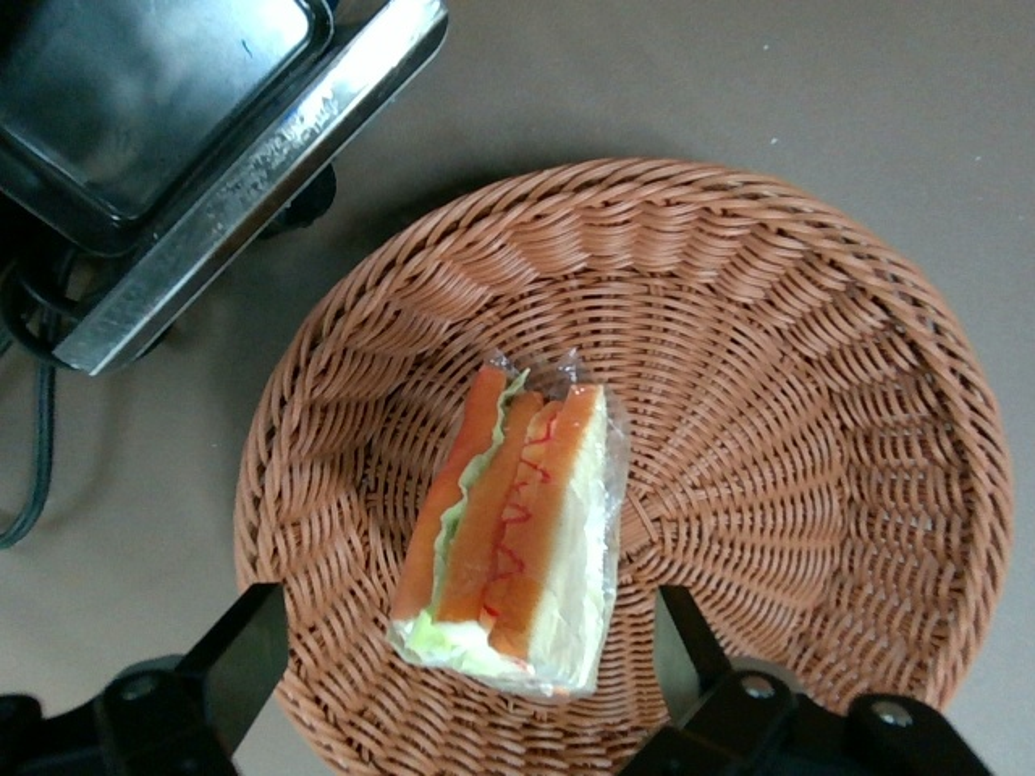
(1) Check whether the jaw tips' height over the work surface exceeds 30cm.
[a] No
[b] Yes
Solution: a
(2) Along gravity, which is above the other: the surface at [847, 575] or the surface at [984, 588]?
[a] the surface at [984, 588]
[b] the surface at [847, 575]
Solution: a
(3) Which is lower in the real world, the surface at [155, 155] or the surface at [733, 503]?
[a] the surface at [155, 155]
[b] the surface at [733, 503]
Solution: b
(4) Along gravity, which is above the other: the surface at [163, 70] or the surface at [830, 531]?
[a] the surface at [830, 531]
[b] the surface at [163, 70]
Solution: b
